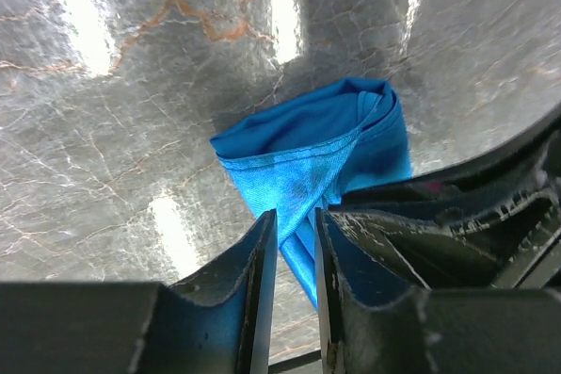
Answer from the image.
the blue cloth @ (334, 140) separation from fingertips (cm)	3.6
